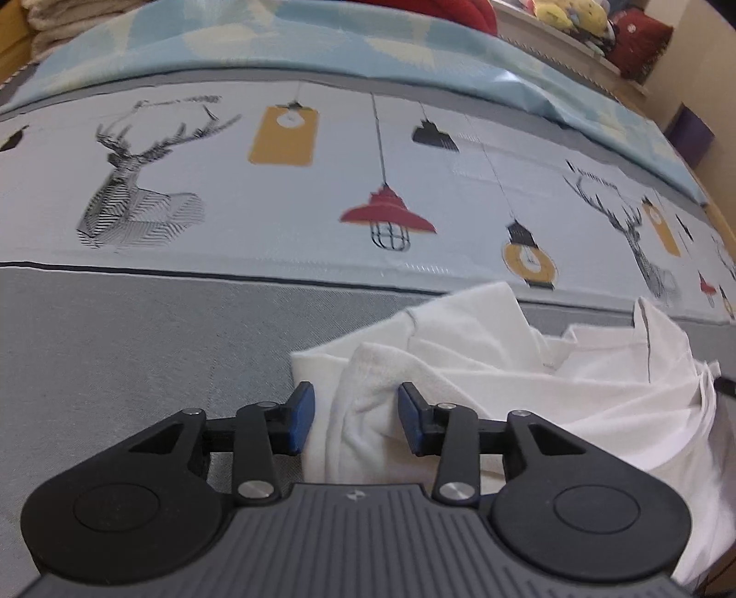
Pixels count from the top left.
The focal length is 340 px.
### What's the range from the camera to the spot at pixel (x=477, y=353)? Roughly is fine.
20 cm

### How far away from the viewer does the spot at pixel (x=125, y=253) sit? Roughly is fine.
22 cm

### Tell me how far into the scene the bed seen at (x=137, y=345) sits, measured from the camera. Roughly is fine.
19 cm

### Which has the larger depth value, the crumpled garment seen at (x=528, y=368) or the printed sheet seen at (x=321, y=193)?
The printed sheet

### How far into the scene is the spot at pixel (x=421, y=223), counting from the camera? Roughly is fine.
28 cm

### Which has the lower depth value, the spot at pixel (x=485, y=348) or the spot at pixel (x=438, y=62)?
The spot at pixel (x=485, y=348)

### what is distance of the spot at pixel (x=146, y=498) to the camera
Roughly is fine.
5 cm

